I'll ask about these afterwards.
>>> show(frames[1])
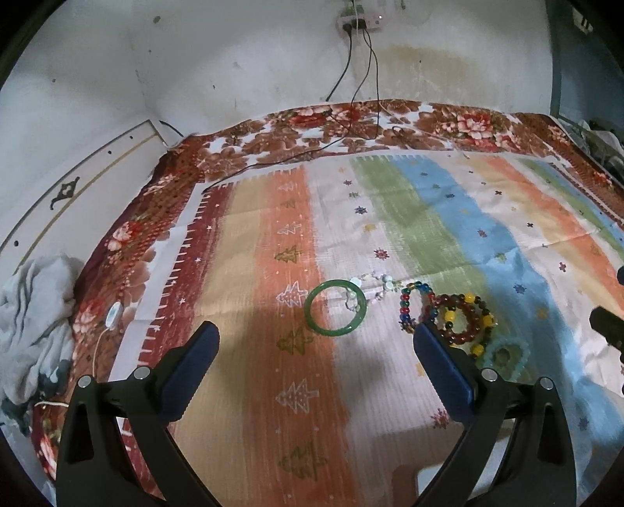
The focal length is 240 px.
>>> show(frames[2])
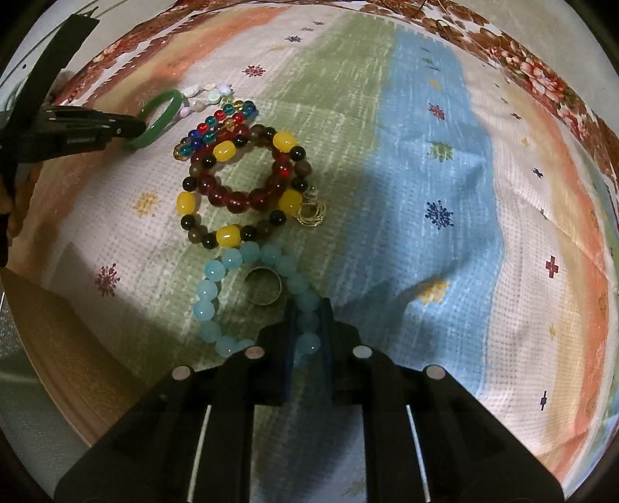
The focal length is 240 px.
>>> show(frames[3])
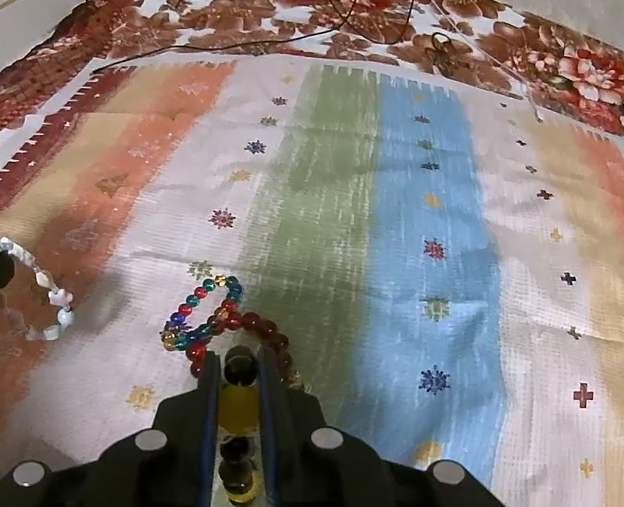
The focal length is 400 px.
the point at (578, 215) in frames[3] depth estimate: 382 mm
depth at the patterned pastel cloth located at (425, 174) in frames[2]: 152 mm
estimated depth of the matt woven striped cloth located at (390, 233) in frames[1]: 370 mm
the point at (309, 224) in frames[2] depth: 135 mm
